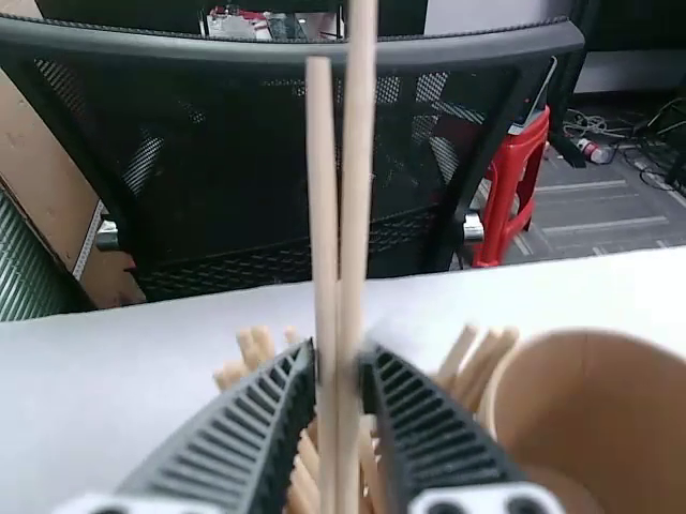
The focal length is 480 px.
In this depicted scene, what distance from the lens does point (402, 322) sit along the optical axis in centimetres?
38.2

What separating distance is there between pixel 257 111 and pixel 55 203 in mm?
965

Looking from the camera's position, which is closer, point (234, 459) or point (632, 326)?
point (234, 459)

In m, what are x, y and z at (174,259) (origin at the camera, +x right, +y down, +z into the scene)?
(-0.201, 0.001, 0.582)

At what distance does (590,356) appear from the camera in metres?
0.16

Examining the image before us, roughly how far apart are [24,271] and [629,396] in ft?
3.68

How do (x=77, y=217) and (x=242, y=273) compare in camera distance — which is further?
(x=77, y=217)

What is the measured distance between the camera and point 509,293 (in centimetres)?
40.6

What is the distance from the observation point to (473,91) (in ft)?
1.41

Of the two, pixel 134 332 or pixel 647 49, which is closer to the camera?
pixel 134 332

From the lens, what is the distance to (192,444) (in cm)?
8.9

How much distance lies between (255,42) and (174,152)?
0.535 ft

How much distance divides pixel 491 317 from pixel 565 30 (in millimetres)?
223

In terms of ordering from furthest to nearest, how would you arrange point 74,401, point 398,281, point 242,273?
point 242,273 > point 398,281 > point 74,401

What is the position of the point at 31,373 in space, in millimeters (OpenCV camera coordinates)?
(-219, 81, 343)

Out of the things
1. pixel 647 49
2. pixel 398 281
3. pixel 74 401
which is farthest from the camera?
pixel 647 49

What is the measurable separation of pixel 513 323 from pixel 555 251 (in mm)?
1280

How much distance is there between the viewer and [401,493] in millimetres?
82

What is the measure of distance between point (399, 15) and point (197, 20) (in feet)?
2.29

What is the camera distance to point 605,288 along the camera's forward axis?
411mm

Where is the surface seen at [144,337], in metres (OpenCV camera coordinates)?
(-0.149, 0.059, 0.365)

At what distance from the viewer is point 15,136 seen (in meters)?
1.01

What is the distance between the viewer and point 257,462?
3.41 inches
